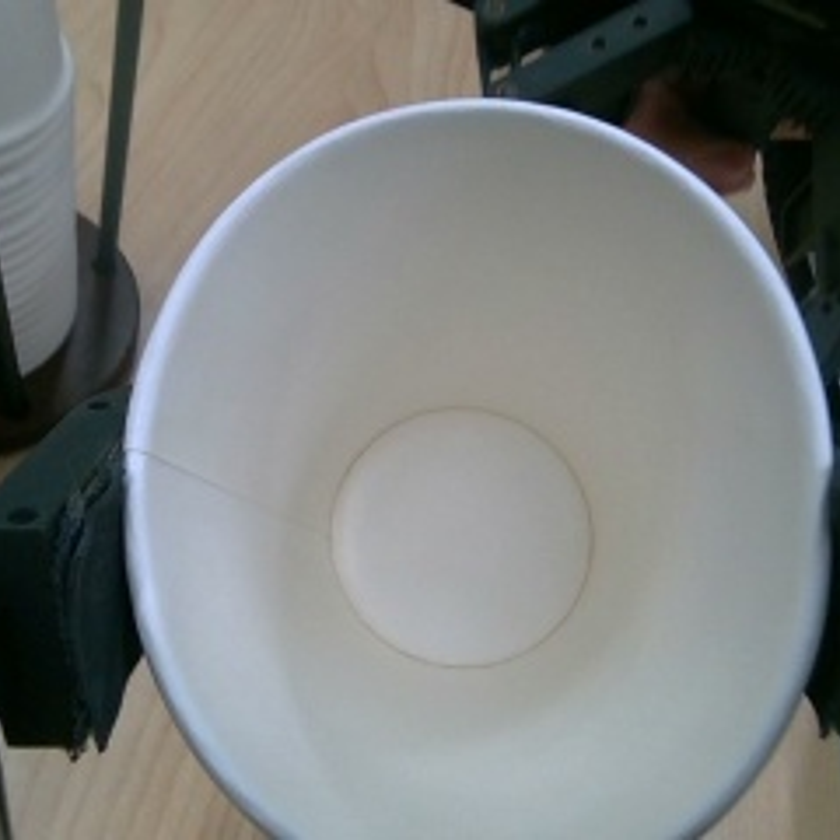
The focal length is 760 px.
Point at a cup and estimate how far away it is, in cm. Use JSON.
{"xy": [474, 351], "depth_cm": 11.6}
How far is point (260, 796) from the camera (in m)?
0.072
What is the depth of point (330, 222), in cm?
9.1
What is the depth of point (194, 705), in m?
0.074
